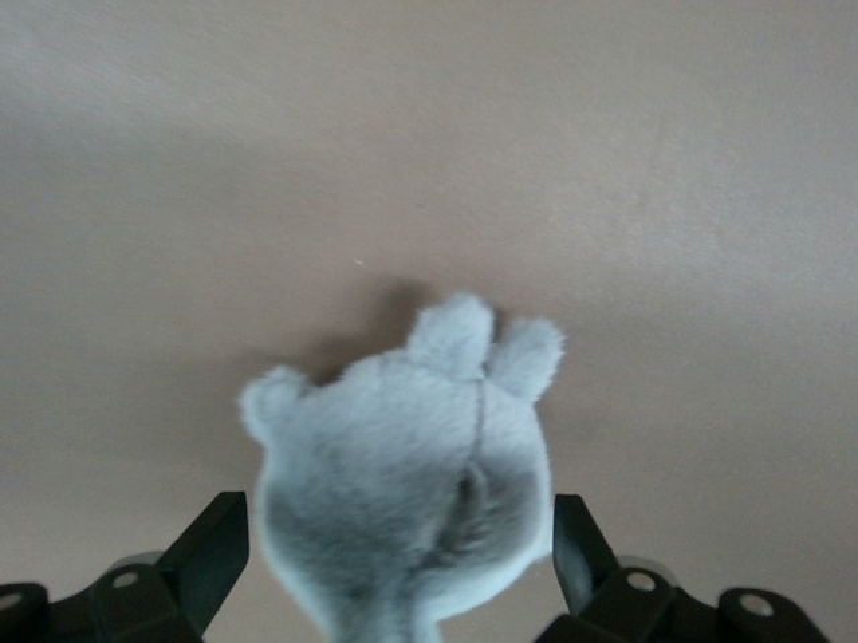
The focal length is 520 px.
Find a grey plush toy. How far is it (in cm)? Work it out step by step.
Position in the image: (402, 470)
Edge pixels: (262, 468), (548, 468)
Size in the image = 548 − 262 = 286 px
True size ≈ 8.4 cm
Depth = focal length × true size ÷ size in the image = 520 × 8.4 ÷ 286 = 15.3 cm
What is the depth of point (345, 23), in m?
0.159
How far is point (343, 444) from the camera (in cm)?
14.4
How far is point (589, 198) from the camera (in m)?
0.177
